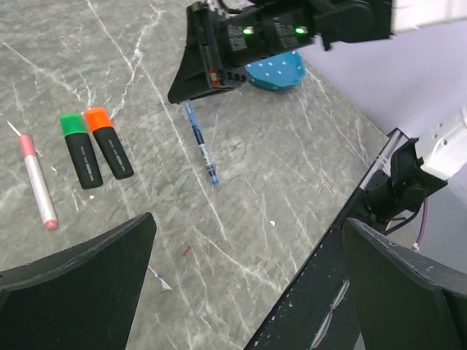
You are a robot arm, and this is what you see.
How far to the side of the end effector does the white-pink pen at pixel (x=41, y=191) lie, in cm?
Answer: Left 24.1 centimeters.
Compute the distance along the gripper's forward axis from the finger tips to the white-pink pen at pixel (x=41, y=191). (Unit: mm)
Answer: 136 millimeters.
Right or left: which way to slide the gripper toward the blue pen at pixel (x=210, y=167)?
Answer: Left.
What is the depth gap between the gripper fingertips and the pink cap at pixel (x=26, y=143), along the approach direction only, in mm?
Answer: 190 millimeters.
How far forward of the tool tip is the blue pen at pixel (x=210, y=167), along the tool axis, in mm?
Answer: 240 millimeters.
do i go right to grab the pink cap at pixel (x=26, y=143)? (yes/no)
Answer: No.
